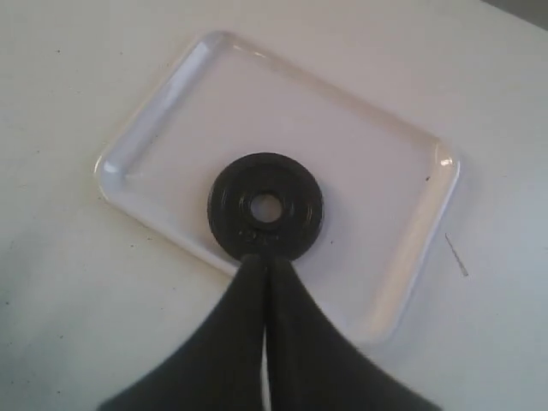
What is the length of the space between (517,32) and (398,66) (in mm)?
140

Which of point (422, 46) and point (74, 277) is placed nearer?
point (74, 277)

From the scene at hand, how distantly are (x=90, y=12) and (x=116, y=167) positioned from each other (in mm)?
185

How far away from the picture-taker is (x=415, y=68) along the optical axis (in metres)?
0.426

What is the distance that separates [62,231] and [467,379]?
13.23 inches

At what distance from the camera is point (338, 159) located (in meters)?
0.382

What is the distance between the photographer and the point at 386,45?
43.7 cm

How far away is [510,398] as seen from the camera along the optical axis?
31.3cm

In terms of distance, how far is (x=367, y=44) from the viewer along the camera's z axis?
17.19 inches

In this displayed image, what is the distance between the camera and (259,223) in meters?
0.339

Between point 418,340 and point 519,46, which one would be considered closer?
point 418,340

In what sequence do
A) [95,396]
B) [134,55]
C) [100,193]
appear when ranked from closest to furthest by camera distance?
1. [95,396]
2. [100,193]
3. [134,55]

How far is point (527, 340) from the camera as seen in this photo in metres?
0.329

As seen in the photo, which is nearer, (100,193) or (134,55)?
(100,193)

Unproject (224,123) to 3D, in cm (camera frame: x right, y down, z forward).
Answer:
(-4.5, -5.8, 39.3)

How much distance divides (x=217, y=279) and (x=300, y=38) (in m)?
0.258

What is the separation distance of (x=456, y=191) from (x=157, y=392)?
0.360m

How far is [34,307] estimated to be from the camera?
0.326 meters

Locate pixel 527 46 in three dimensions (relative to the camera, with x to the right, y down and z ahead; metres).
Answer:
(0.265, -0.144, 0.442)

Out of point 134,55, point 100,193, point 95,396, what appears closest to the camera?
point 95,396

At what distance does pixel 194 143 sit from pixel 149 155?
0.135 feet

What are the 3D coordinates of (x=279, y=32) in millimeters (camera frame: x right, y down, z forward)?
(7, -158, 438)

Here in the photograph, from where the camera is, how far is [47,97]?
1.304ft
